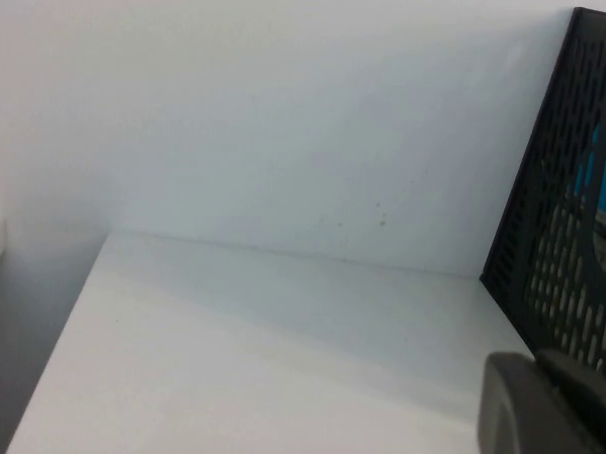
Give me the range from the camera to the surface at (312, 230). Use centimetres.
61.1
Depth reading at the surface at (300, 109), in centimetres?
55.5
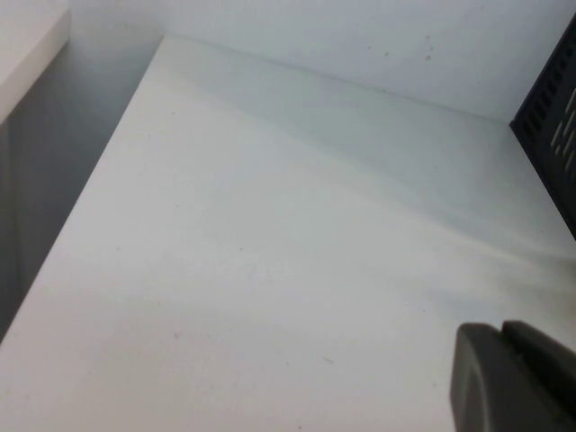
Give me the range from the camera to the surface at (367, 256). Use centimetres.
37.7
Depth reading at the surface at (407, 271), in centimetres?
37.6
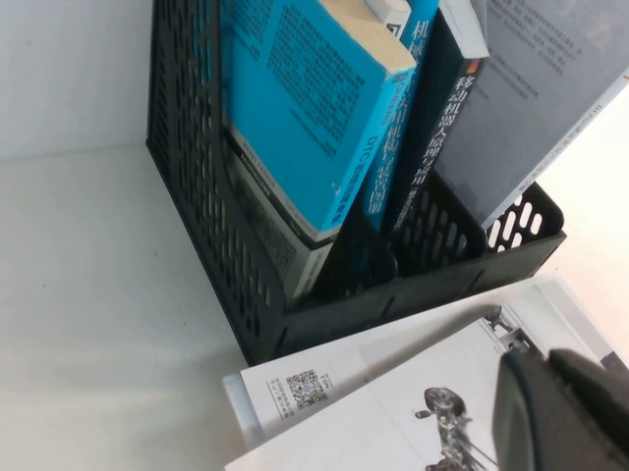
Give me the range from the camera to the surface at (508, 69). Use centimetres.
45.6
Depth reading at the surface at (342, 301), in centimetres?
37.5
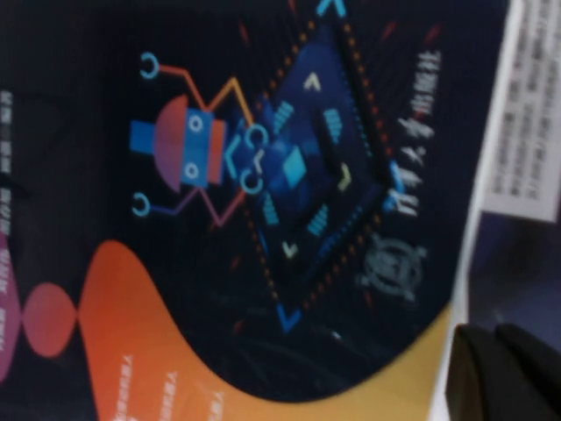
Give me the range from the camera to the surface at (206, 402). Use centimetres.
15.7
Depth reading at the surface at (408, 130), in centimetres?
12.3
